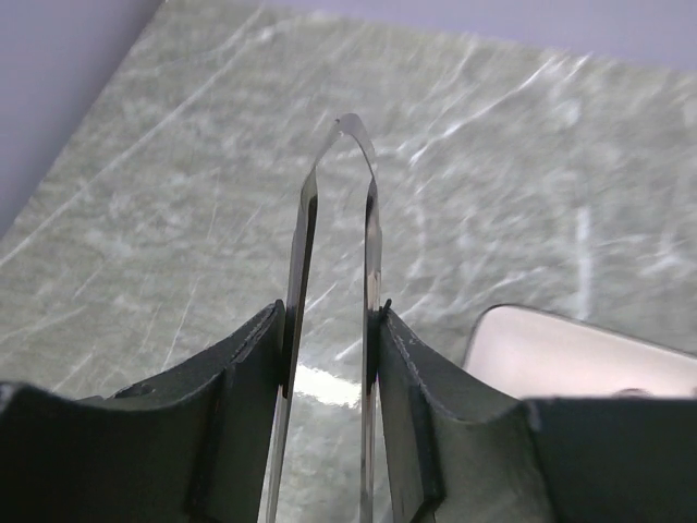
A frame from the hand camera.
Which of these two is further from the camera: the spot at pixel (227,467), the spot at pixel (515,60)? the spot at pixel (515,60)
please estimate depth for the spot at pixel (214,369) ~88mm
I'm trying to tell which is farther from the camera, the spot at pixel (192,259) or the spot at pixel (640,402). the spot at pixel (192,259)
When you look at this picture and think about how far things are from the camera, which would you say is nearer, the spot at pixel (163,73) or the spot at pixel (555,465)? the spot at pixel (555,465)
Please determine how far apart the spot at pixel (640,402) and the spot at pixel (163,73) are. ~491mm
